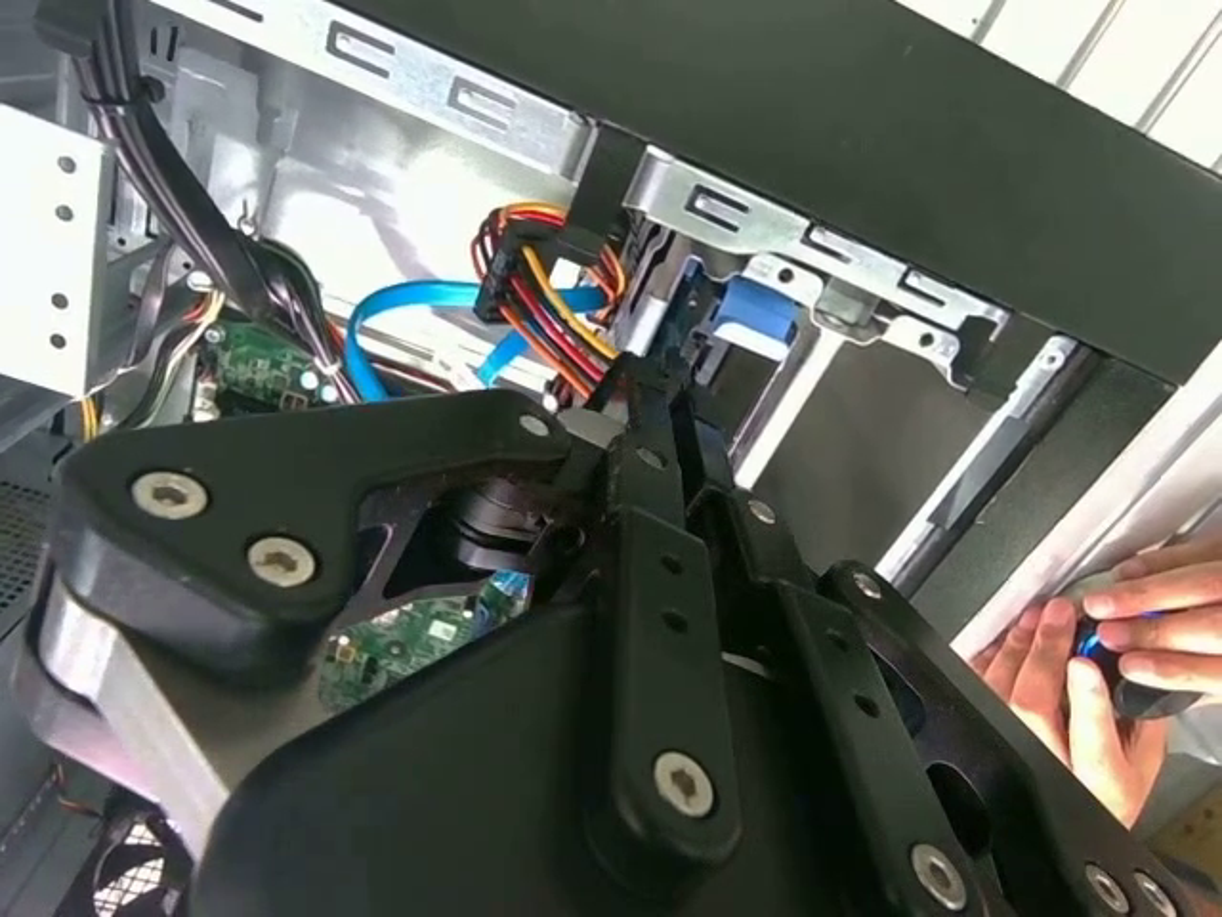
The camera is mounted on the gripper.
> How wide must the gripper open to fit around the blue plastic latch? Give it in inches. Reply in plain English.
The physical width of the blue plastic latch comes out to 0.7 inches.
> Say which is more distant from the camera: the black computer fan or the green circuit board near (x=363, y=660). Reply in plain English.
Seen from the camera, of the black computer fan and the green circuit board near (x=363, y=660) the further one is the green circuit board.
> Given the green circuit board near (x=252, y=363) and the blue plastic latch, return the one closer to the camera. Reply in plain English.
Of the green circuit board near (x=252, y=363) and the blue plastic latch, the one in front from the camera's view is the blue plastic latch.
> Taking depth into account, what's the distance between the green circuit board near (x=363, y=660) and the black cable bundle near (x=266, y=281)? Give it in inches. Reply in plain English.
The real-world distance between the green circuit board near (x=363, y=660) and the black cable bundle near (x=266, y=281) is approximately 9.6 inches.
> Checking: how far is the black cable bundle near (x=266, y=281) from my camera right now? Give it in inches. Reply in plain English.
The depth of the black cable bundle near (x=266, y=281) is 9.4 inches.
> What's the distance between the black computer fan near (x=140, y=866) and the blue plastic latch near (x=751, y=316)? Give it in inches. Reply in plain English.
The estimated distance from the blue plastic latch near (x=751, y=316) to the black computer fan near (x=140, y=866) is 14.8 inches.
